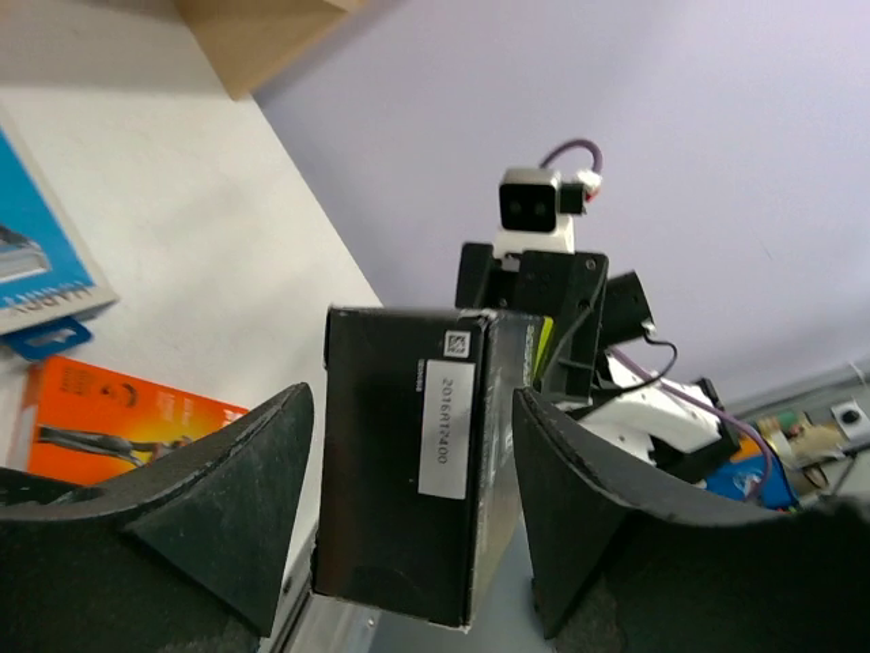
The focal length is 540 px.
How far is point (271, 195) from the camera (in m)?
0.711
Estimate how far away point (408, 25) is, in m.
0.753
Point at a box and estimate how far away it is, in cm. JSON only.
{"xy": [422, 493], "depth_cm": 15.7}
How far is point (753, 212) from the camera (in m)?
0.754
